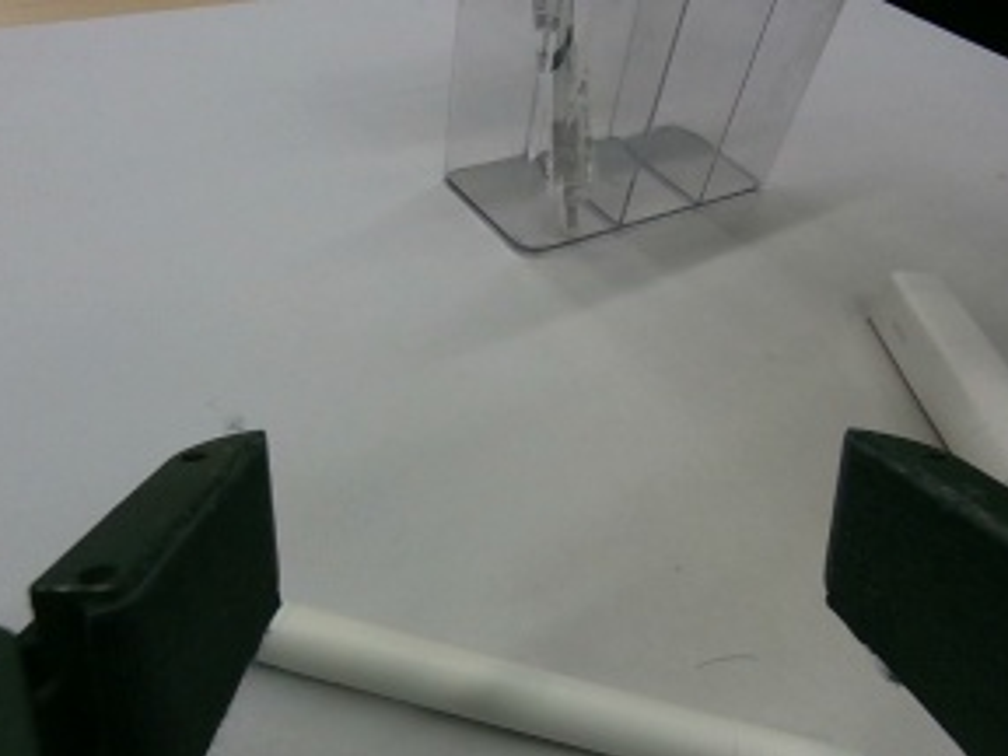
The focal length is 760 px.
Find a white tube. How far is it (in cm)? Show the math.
Position in the image: (320, 645)
Opposite edges: (563, 740), (578, 683)
Size in pixels = √((578 − 563)² + (740 − 683)²) = 59 px
Actual size ≈ 1.1 cm
Distance from the camera = focal length × actual size / size in pixels = 760 × 1.1 / 59 = 14.2 cm
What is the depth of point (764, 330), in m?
0.25
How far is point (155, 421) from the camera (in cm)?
19.4
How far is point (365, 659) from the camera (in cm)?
15.0
